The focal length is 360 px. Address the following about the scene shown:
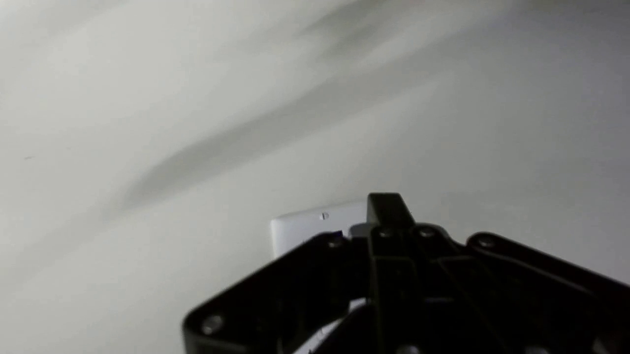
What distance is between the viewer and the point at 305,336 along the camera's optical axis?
11.0cm

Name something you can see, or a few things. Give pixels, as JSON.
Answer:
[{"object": "switch plate", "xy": [298, 231]}]

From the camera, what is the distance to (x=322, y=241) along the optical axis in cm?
12.0

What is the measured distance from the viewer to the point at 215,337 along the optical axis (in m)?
0.08

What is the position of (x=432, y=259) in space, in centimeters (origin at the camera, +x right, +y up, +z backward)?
(3.5, -2.5, -11.1)

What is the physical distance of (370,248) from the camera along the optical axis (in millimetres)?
119

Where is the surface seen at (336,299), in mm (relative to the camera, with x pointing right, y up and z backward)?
(6, -41, -123)

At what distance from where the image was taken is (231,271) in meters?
0.26

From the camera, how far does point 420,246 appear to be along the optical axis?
120 millimetres

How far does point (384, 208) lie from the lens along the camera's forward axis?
0.15 metres

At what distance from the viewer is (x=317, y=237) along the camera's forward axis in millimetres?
124
